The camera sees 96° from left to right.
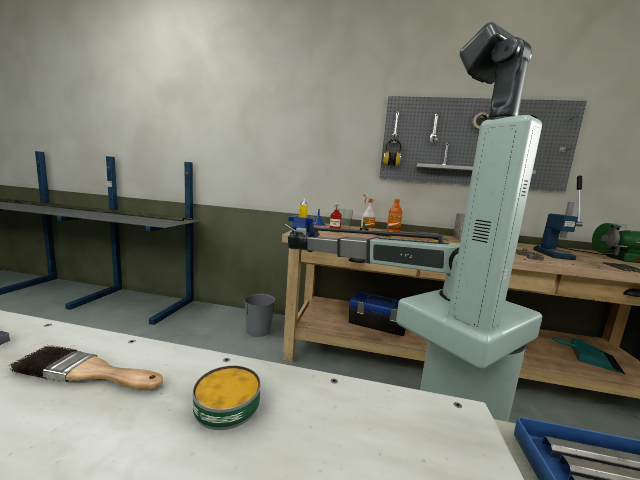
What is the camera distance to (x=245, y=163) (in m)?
2.490

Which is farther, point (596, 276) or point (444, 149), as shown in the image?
point (444, 149)

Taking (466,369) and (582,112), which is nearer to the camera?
(466,369)

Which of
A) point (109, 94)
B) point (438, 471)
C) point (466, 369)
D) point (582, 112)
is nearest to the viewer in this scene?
point (438, 471)

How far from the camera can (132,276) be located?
2.902m

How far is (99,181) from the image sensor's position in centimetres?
279.6

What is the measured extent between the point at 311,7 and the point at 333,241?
1.996m

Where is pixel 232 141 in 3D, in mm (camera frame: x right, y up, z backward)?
(-746, 840, -2478)

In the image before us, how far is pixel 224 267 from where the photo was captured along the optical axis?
269.0cm

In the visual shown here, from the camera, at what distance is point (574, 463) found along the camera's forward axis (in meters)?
0.363

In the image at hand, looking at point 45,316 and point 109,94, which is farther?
point 109,94

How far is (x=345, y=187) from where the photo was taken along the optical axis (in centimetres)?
236.7

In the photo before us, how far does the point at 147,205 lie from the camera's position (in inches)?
107.44

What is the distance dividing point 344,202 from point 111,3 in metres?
2.603

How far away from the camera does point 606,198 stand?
80.32 inches

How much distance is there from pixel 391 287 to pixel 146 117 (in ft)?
8.572

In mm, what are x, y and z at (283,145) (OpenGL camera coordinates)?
(-302, 781, -2402)

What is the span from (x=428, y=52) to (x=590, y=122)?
3.939 feet

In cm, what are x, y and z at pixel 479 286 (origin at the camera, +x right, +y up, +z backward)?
(39.1, -11.4, -71.2)

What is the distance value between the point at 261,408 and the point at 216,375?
0.259 ft

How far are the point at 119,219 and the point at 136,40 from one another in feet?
5.080

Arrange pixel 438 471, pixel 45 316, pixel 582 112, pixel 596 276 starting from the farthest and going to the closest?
pixel 45 316 → pixel 582 112 → pixel 596 276 → pixel 438 471

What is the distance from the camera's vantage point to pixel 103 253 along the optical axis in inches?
114.96
